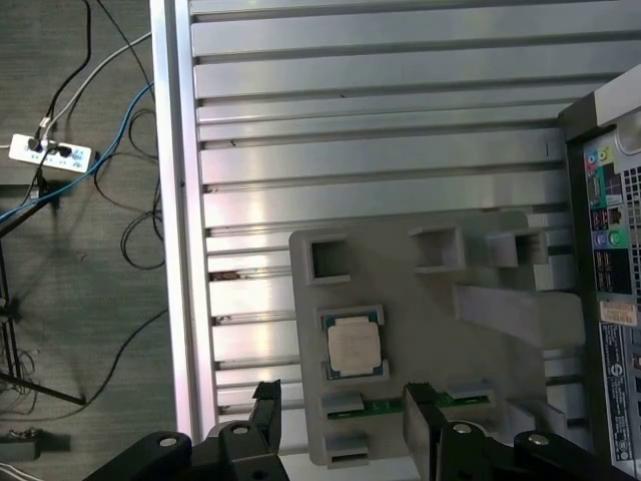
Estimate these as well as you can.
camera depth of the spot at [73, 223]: 1.164 meters
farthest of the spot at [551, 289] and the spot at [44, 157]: the spot at [44, 157]
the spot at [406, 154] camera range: 0.363 meters
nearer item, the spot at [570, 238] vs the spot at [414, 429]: the spot at [414, 429]
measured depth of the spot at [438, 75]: 0.366 meters
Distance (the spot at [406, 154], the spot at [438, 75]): 0.081 meters
